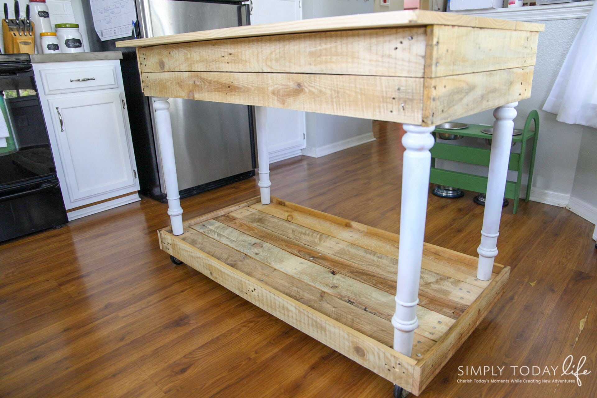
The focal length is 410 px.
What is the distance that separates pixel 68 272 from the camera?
1791 millimetres

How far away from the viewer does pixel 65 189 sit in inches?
89.0

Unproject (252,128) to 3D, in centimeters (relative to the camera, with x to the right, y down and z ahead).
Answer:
(-33, -51, 292)

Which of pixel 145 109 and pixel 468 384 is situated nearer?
pixel 468 384

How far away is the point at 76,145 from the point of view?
7.48ft

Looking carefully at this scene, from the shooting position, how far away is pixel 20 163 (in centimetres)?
201

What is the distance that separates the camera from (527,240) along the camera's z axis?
1.94 metres

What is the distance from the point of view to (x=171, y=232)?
1864mm

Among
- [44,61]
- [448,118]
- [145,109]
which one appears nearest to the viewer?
[448,118]

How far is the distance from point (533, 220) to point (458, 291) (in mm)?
1092

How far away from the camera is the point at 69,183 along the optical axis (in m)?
2.28

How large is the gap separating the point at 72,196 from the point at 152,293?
1043 millimetres

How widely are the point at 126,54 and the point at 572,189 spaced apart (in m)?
2.69

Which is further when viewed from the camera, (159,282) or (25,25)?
(25,25)

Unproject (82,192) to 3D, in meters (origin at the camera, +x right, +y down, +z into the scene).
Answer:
(-1.23, -0.04, 2.34)

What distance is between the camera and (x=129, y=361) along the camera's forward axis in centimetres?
126

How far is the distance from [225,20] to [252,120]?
0.67 metres

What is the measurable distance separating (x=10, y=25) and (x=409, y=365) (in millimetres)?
2644

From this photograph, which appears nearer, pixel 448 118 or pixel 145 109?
pixel 448 118

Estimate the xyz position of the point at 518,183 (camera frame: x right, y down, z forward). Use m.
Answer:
(1.18, -0.08, 2.21)

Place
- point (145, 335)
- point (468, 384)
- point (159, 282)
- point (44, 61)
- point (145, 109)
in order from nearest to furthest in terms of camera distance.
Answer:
point (468, 384), point (145, 335), point (159, 282), point (44, 61), point (145, 109)

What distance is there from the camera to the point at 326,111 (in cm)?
100

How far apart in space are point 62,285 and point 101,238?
1.48 ft
